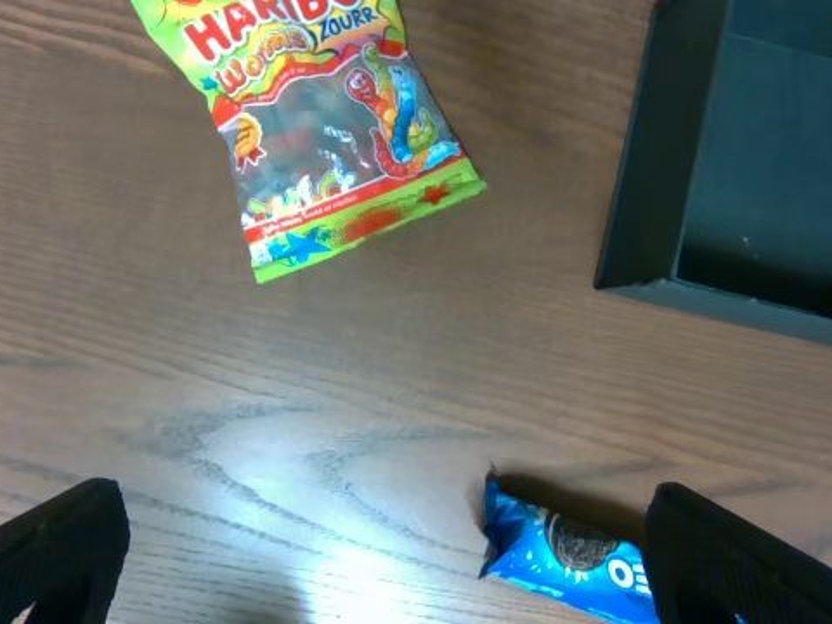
Sweeping the Haribo packet @ 351,163 closer to the blue Oreo pack: fingers go on which side of the Haribo packet @ 351,163, right or left, in the camera view?
left
To make the blue Oreo pack's bounding box enclose the Haribo packet @ 351,163 as well, do you extend it on the right or left side?
left
